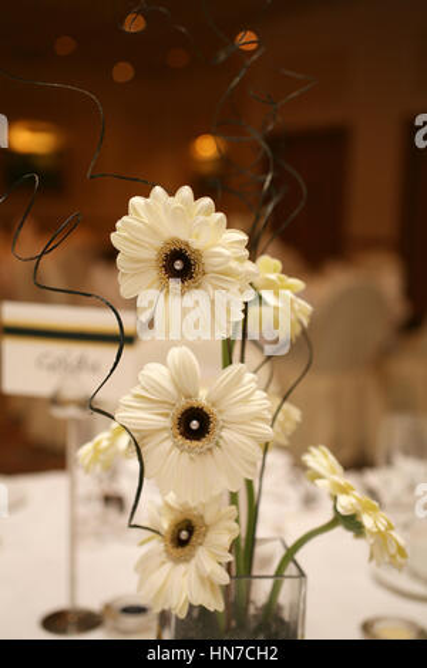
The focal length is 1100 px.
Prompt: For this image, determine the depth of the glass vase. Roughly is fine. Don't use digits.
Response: eight hundred eleven millimetres

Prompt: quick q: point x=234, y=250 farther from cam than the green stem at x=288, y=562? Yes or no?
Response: no

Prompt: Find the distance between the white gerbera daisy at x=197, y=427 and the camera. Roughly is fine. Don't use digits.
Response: seven hundred nine millimetres

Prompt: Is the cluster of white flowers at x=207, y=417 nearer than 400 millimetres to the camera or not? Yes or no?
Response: no

